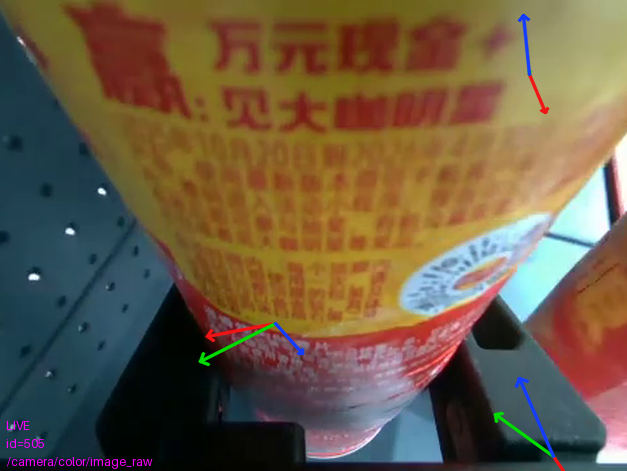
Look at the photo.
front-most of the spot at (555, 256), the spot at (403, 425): The spot at (403, 425).
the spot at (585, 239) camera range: 33.0 cm.
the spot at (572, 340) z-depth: 16.6 cm.
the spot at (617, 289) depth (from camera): 14.9 cm.
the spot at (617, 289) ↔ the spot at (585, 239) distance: 20.8 cm.
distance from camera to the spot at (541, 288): 29.5 cm.
